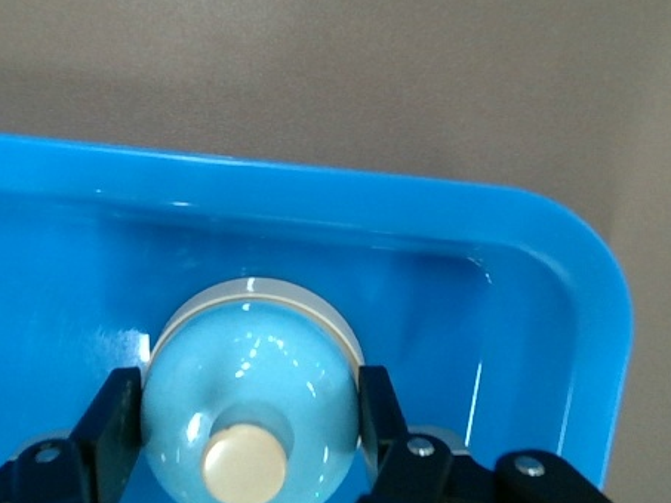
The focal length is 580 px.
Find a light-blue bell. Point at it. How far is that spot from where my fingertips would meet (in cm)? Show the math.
Where the fingertips would meet: pixel (248, 391), depth ≈ 16.4 cm
Light-blue bell: pixel (251, 395), depth ≈ 13.2 cm
Ahead = object depth − fingertip depth = 13.2 − 16.4 = -3.2 cm
Right of the fingertips ≈ 0.3 cm
Down from the fingertips ≈ -1.1 cm
Straight-line distance = √(ahead² + right² + down²) = √((-3.2)² + 0.3² + (-1.1)²) = 3.4 cm
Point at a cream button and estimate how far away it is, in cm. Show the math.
Pixel: (245, 460)
Edge pixels: (202, 466), (286, 466)
Span in the image = 286 − 202 = 84 px
Actual span ≈ 1.9 cm
Distance from the camera = focal length × actual span ÷ span in the image = 580 × 1.9 ÷ 84 = 13.1 cm
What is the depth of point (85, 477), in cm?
10.8
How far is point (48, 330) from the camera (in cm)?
17.3
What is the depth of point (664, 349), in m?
0.176
